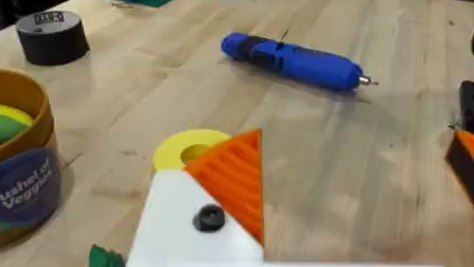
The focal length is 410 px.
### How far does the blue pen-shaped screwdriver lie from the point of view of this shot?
~54.3 centimetres

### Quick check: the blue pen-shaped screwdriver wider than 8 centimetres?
No

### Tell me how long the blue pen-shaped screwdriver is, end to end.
~22.9 centimetres

